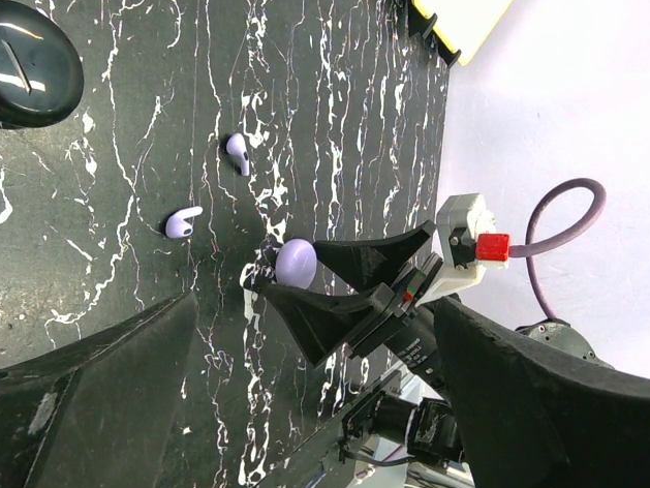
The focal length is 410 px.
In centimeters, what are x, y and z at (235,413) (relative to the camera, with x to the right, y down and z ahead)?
(-7.6, 14.3, 33.8)

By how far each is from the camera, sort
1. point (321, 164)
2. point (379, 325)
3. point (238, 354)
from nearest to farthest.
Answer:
point (379, 325) < point (238, 354) < point (321, 164)

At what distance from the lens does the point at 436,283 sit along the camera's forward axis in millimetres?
284

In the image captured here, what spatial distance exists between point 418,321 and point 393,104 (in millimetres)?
340

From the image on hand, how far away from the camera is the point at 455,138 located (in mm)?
785

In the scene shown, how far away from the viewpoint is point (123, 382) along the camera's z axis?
89 millimetres

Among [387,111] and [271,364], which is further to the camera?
[387,111]

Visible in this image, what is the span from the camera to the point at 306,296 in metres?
0.32

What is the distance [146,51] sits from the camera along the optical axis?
0.23m

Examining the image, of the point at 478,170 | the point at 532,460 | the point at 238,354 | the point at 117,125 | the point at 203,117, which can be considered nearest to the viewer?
the point at 532,460

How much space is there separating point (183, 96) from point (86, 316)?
145mm

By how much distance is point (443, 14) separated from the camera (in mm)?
556

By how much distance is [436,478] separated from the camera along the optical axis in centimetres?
81.0

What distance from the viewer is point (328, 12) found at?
385 mm

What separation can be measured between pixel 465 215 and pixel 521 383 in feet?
0.60

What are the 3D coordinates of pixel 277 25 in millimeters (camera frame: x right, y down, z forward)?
(-38, -176, 324)

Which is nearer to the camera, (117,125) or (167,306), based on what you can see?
(167,306)

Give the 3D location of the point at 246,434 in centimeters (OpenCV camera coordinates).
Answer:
(-7.0, 17.0, 35.6)

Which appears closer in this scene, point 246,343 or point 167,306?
point 167,306

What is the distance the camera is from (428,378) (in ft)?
1.04

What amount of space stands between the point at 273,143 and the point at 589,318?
647 mm

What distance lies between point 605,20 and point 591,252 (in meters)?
0.38

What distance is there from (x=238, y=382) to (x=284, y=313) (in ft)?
0.23
